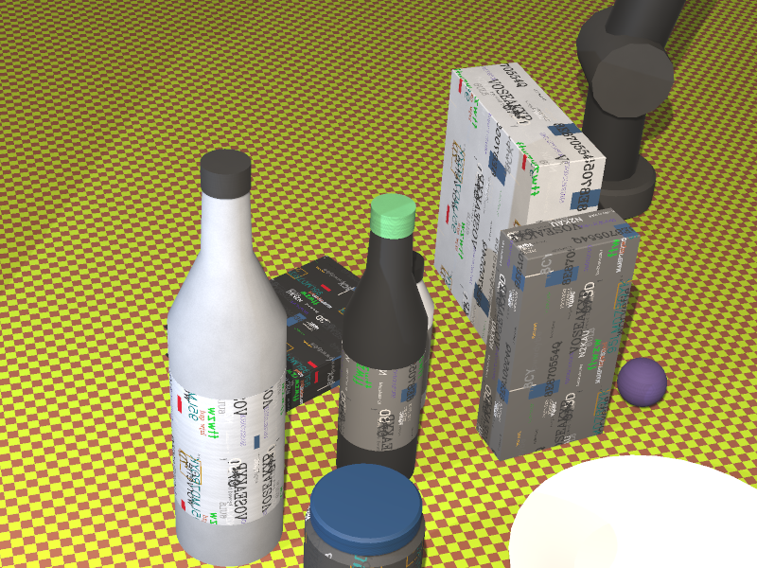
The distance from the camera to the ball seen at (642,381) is one hundred ten centimetres.
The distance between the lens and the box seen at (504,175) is one hundred nine centimetres.
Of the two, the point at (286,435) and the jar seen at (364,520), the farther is the point at (286,435).
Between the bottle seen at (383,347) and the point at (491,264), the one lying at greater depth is the point at (491,264).
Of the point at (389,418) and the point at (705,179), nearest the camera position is the point at (389,418).
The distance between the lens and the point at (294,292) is one hundred eighteen centimetres.
